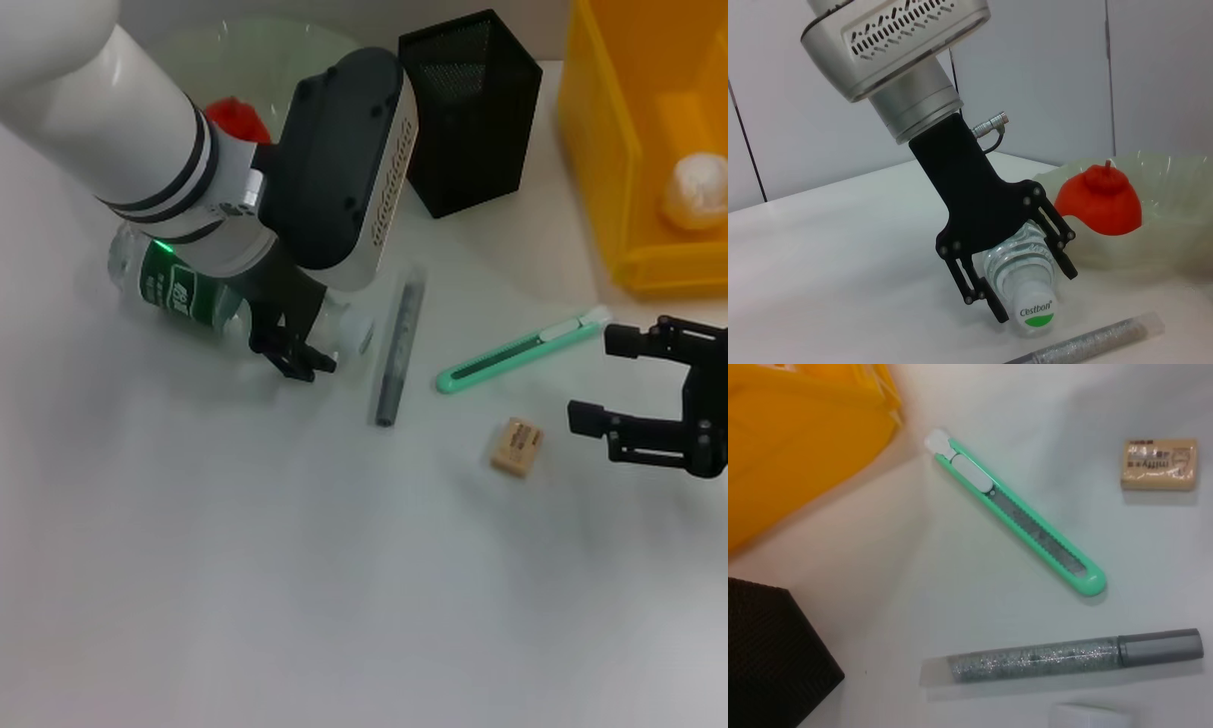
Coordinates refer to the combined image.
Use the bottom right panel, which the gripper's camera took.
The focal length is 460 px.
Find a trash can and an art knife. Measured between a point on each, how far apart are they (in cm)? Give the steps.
Trash can: pixel (797, 433), depth: about 23.5 cm
Art knife: pixel (1019, 531), depth: about 23.6 cm
Difference in the image plane: about 12.3 cm
Depth difference = 23.6 - 23.5 = 0.1 cm
Straight-line distance = sqrt(difference in the image plane^2 + depth difference^2) = sqrt(12.3^2 + 0.1^2) = 12.3 cm
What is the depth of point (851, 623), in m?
0.269
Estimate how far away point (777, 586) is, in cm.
29.4
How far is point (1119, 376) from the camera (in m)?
0.247
